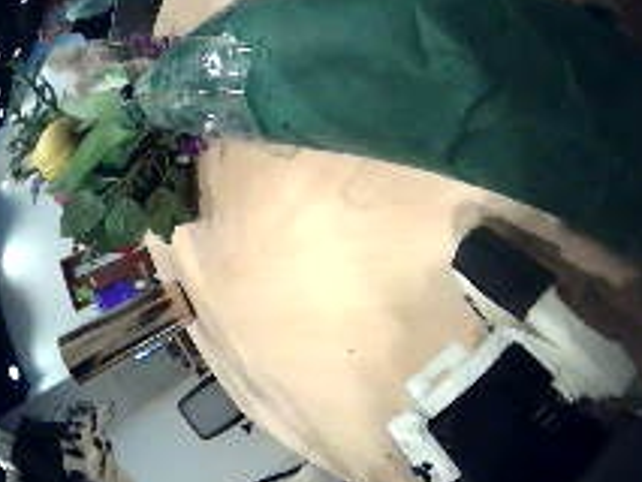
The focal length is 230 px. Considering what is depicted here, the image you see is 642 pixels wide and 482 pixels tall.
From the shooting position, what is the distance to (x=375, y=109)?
1.07 inches

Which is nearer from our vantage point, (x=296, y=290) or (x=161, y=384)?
(x=296, y=290)

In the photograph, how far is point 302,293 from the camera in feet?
0.44

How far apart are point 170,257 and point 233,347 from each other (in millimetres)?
227

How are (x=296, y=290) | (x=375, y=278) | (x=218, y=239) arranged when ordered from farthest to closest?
(x=218, y=239), (x=296, y=290), (x=375, y=278)

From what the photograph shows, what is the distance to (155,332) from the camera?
355 mm

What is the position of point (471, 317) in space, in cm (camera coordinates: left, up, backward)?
(-5.4, -2.8, -7.0)

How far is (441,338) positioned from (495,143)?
3.26 inches

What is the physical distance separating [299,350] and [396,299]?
106 millimetres

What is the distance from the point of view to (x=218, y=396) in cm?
150.2

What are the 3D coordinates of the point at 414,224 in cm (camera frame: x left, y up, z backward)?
(-3.2, 0.6, -7.5)

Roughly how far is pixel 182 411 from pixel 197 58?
2206 mm

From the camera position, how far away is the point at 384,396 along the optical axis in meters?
0.12

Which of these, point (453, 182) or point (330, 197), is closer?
point (453, 182)

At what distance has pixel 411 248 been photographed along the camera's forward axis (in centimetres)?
7.9

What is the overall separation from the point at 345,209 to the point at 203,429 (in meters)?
2.14

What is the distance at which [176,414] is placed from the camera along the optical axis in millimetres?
1576

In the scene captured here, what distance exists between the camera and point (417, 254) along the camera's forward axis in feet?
0.26

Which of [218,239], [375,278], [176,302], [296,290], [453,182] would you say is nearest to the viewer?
[453,182]

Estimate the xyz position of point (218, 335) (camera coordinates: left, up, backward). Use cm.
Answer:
(16.7, -15.2, -33.6)

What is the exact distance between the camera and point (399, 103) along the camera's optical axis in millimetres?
25

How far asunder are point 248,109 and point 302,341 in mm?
151

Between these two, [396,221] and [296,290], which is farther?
[296,290]
